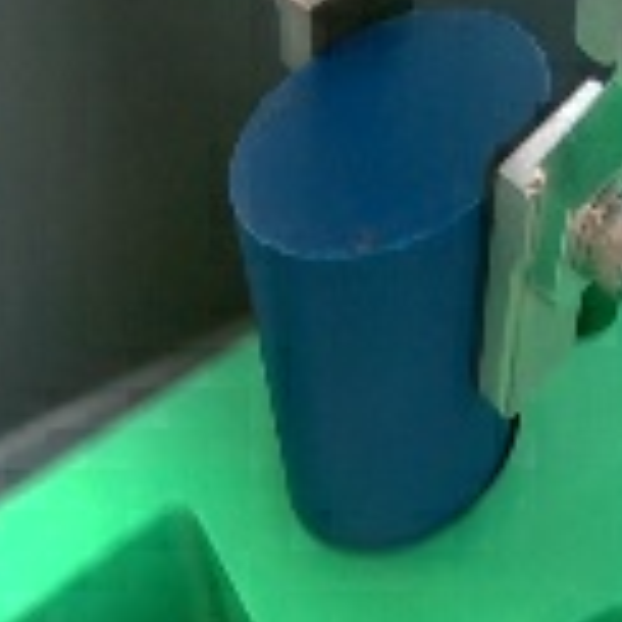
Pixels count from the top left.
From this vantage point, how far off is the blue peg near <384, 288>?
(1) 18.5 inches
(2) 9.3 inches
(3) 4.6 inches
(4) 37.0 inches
3
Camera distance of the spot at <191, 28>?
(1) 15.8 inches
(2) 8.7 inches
2
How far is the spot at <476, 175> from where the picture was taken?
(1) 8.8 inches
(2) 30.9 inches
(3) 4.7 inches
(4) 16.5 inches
3
